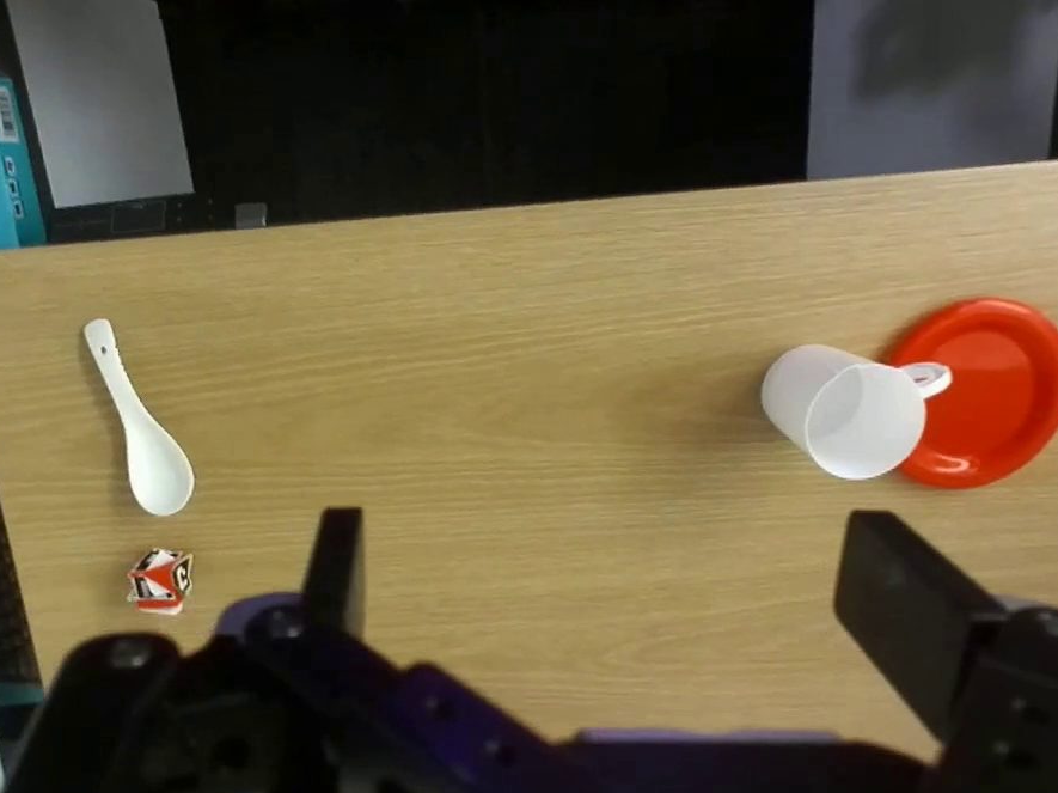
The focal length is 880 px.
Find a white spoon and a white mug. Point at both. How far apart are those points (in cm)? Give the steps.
White spoon: pixel (152, 450), depth ≈ 62.0 cm
White mug: pixel (858, 418), depth ≈ 61.5 cm
Difference in the image plane ≈ 49.8 cm
Depth difference = 62.0 − 61.5 = 0.5 cm
Total distance = √(difference in the image plane² + depth difference²) = √(49.8² + 0.5²) = 49.8 cm
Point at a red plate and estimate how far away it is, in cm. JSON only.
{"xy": [1005, 402], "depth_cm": 61.7}
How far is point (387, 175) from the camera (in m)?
1.285
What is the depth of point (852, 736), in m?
0.708
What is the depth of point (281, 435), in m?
0.627
